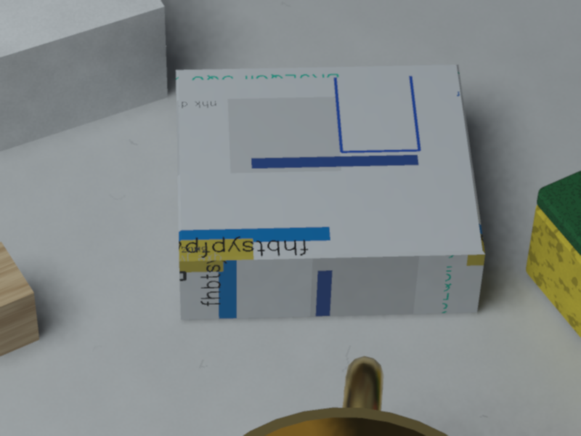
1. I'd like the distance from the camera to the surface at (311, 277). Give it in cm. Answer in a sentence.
Looking through the camera, the surface at (311, 277) is about 63.0 centimeters away.
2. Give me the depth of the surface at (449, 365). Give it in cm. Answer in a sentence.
The camera sees the surface at (449, 365) at a depth of 63.4 centimeters.
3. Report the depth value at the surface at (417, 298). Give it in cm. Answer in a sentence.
Relative to the camera, the surface at (417, 298) sits at a depth of 64.0 centimeters.
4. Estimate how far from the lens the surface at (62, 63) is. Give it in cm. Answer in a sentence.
As far as I can tell, the surface at (62, 63) is 67.1 centimeters from the camera.
